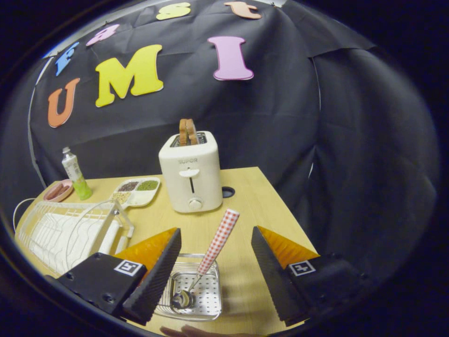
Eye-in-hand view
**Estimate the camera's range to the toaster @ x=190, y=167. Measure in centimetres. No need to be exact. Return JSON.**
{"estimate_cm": 29}

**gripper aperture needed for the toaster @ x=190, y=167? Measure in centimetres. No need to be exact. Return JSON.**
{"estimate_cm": 12}

